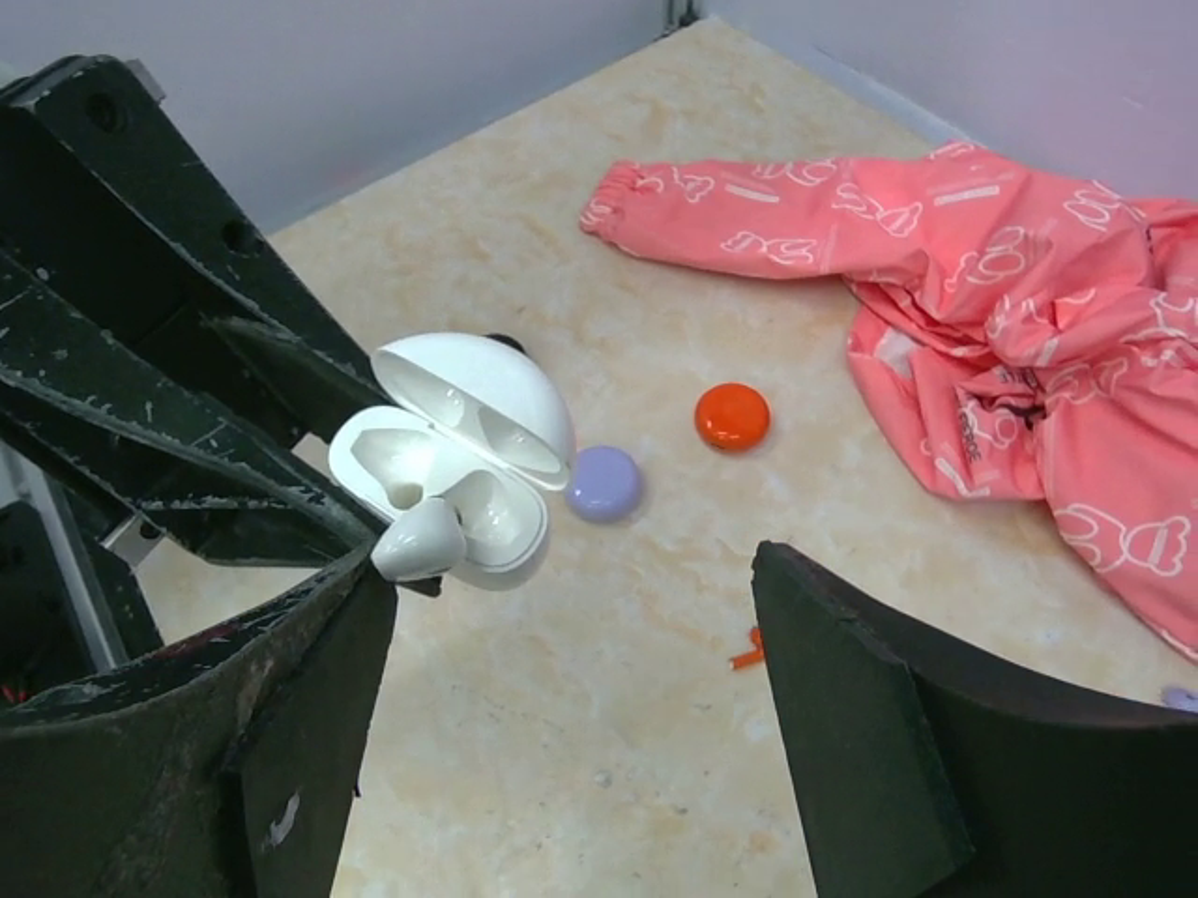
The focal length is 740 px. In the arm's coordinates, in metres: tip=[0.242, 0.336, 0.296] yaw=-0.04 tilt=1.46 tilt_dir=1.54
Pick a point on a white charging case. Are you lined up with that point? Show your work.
White charging case: at (476, 438)
Going straight down, the gripper lands at: (607, 791)
Gap right in the picture ≈ -0.021 m
Gap up in the picture ≈ 0.017 m
Picture right, in the arm's axes = (cos(yaw), sin(yaw)) = (cos(-0.04), sin(-0.04)) = (0.999, -0.040)
Picture up, in the arm's axes = (-sin(yaw), cos(yaw)) = (0.040, 0.999)
Move = gap right × picture right + gap up × picture up = -0.021 × (0.999, -0.040) + 0.017 × (0.040, 0.999) = (-0.020, 0.018) m
New position = tip + move = (0.242, 0.336) + (-0.020, 0.018) = (0.222, 0.354) m
Distance to move = √((-0.020)² + 0.018²) = 0.027 m
Lined up (within 0.02 m)? 0.027 ≥ 0.02, so no
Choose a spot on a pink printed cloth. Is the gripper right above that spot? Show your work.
Pink printed cloth: at (1024, 332)
Going straight down, the gripper lands at: (607, 791)
Gap right in the picture ≈ 0.245 m
Gap up in the picture ≈ 0.228 m
Picture right, in the arm's axes = (cos(yaw), sin(yaw)) = (cos(-0.04), sin(-0.04)) = (0.999, -0.040)
Picture up, in the arm's axes = (-sin(yaw), cos(yaw)) = (0.040, 0.999)
Move = gap right × picture right + gap up × picture up = 0.245 × (0.999, -0.040) + 0.228 × (0.040, 0.999) = (0.254, 0.218) m
New position = tip + move = (0.242, 0.336) + (0.254, 0.218) = (0.496, 0.554) m
Distance to move = √(0.254² + 0.218²) = 0.335 m
Lined up (within 0.02 m)? 0.335 ≥ 0.02, so no
